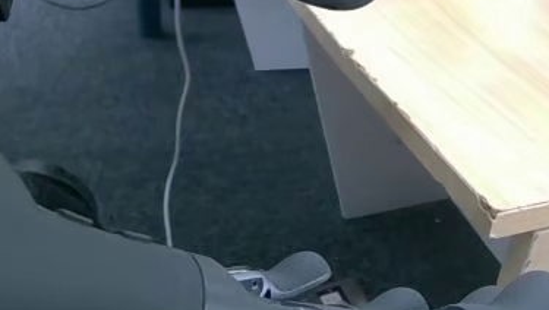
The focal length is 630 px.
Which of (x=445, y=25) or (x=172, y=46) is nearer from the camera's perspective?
(x=445, y=25)

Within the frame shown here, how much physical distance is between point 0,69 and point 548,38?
1680 mm

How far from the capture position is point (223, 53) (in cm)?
200.4

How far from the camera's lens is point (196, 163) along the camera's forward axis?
154.1cm

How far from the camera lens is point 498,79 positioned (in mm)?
381

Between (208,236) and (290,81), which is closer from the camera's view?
(208,236)

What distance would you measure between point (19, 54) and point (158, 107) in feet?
1.521

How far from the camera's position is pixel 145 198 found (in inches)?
56.40

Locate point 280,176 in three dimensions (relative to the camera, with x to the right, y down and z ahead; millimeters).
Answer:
(20, 49, 1513)

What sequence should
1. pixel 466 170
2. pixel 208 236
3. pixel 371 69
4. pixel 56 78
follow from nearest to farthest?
pixel 466 170 < pixel 371 69 < pixel 208 236 < pixel 56 78

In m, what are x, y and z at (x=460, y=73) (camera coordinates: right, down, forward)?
(0.118, -0.052, 0.386)

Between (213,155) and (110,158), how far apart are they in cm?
22.7

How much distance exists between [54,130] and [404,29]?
52.17 inches

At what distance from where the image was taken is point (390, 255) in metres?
1.318

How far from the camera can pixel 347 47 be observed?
0.409 m

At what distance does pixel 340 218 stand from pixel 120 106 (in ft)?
2.218

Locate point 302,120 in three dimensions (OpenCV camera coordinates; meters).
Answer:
(0.080, -0.094, 1.717)

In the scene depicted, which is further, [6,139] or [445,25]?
[6,139]

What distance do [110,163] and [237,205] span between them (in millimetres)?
321

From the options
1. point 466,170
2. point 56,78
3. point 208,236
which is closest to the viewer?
point 466,170

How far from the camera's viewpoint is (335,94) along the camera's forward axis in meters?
1.234

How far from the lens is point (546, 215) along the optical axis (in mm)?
283

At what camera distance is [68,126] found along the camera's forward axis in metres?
1.635
